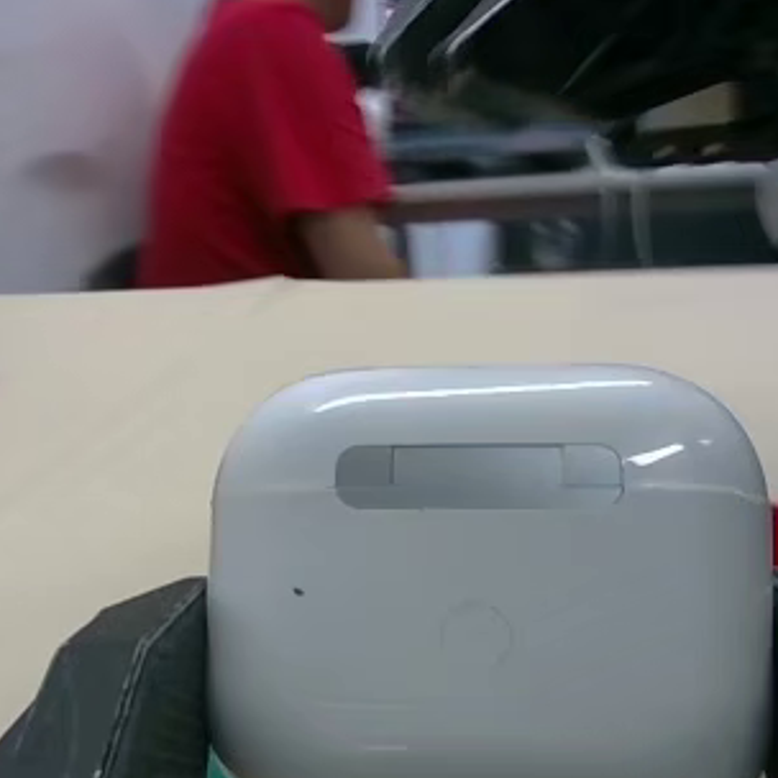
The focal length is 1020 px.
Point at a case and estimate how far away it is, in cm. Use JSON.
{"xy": [487, 602], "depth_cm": 8.9}
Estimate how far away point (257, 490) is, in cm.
9.4
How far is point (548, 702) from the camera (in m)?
0.09
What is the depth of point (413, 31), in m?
0.13
